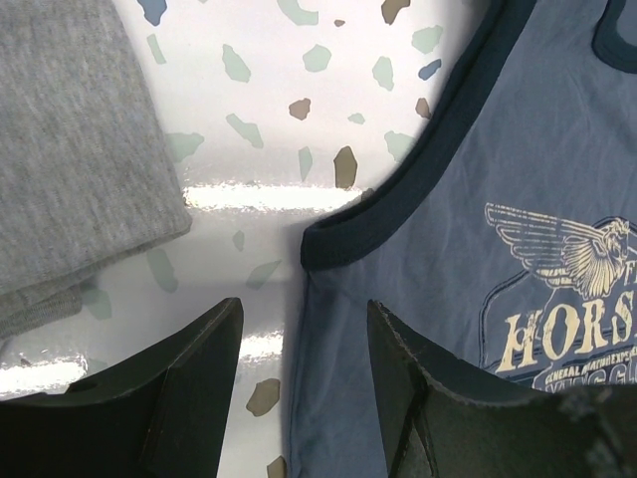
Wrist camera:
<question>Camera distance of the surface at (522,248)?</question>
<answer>That's 238 millimeters.</answer>
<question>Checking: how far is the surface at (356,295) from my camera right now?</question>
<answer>That's 193 millimeters.</answer>
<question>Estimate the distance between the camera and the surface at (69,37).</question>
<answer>About 122 millimeters from the camera.</answer>
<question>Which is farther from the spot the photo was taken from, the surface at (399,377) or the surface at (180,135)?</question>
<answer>The surface at (180,135) is the farther one.</answer>
